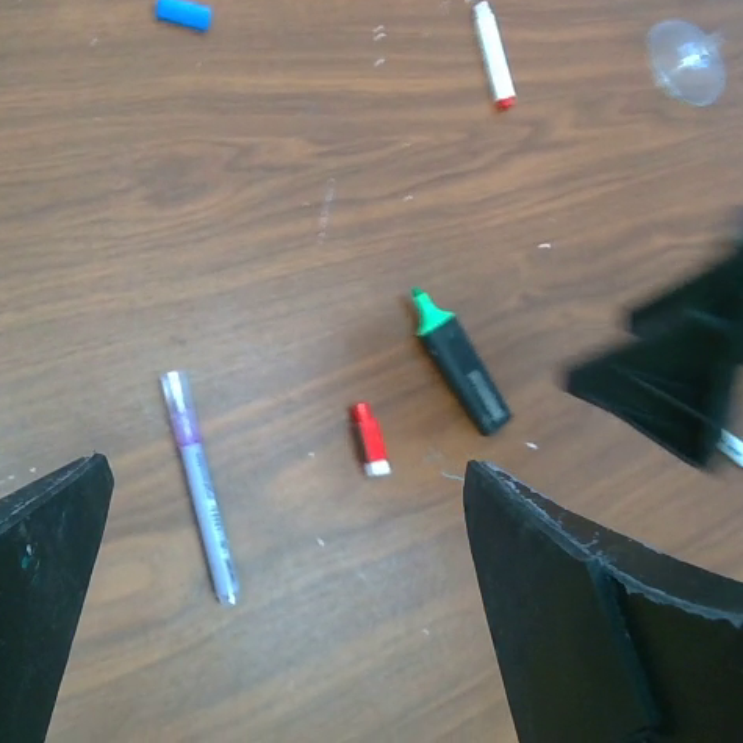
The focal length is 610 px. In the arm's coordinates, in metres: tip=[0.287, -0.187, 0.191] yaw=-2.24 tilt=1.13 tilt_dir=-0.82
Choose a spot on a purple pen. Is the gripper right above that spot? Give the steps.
Purple pen: at (199, 485)
Going straight down, the gripper lands at: (191, 504)
Offset right in the image ≈ 0.003 m
Offset up in the image ≈ 0.010 m
Image right, in the arm's axes = (cos(yaw), sin(yaw)) = (cos(-2.24), sin(-2.24)) = (-0.620, -0.784)
Image up, in the arm's axes = (-sin(yaw), cos(yaw)) = (0.784, -0.620)
Move = offset right × image right + offset up × image up = 0.003 × (-0.620, -0.784) + 0.010 × (0.784, -0.620) = (0.006, -0.009) m
New position = tip + move = (0.287, -0.187) + (0.006, -0.009) = (0.293, -0.196) m
Length of the move = √(0.006² + (-0.009)²) = 0.011 m
Lined up (within 0.02 m)? 0.011 < 0.02, so yes
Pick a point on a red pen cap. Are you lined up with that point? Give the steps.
Red pen cap: at (368, 438)
Going straight down, the gripper lands at: (191, 504)
Offset right in the image ≈ 0.092 m
Offset up in the image ≈ 0.037 m
Image right, in the arm's axes = (cos(yaw), sin(yaw)) = (cos(-2.24), sin(-2.24)) = (-0.620, -0.784)
Image up, in the arm's axes = (-sin(yaw), cos(yaw)) = (0.784, -0.620)
Move = offset right × image right + offset up × image up = 0.092 × (-0.620, -0.784) + 0.037 × (0.784, -0.620) = (-0.028, -0.095) m
New position = tip + move = (0.287, -0.187) + (-0.028, -0.095) = (0.259, -0.282) m
Length of the move = √((-0.028)² + (-0.095)²) = 0.099 m
Lined up (within 0.02 m)? 0.099 ≥ 0.02, so no
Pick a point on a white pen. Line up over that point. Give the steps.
White pen: at (493, 32)
Going straight down, the gripper lands at: (191, 504)
Offset right in the image ≈ 0.194 m
Offset up in the image ≈ 0.335 m
Image right, in the arm's axes = (cos(yaw), sin(yaw)) = (cos(-2.24), sin(-2.24)) = (-0.620, -0.784)
Image up, in the arm's axes = (-sin(yaw), cos(yaw)) = (0.784, -0.620)
Move = offset right × image right + offset up × image up = 0.194 × (-0.620, -0.784) + 0.335 × (0.784, -0.620) = (0.142, -0.360) m
New position = tip + move = (0.287, -0.187) + (0.142, -0.360) = (0.429, -0.547) m
Length of the move = √(0.142² + (-0.360)²) = 0.387 m
Lined up before the move (within 0.02 m)? 0.387 ≥ 0.02, so no
